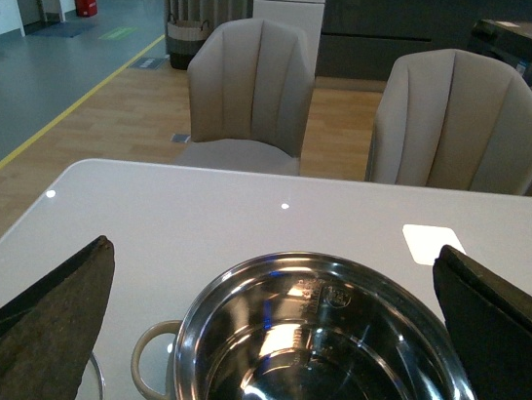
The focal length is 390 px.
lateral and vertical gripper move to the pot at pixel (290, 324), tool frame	Right 0.049 meters, down 0.274 meters.
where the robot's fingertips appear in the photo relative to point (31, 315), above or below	Above.
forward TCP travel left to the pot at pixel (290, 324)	0.196 meters.
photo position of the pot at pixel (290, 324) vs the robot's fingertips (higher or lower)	Lower.
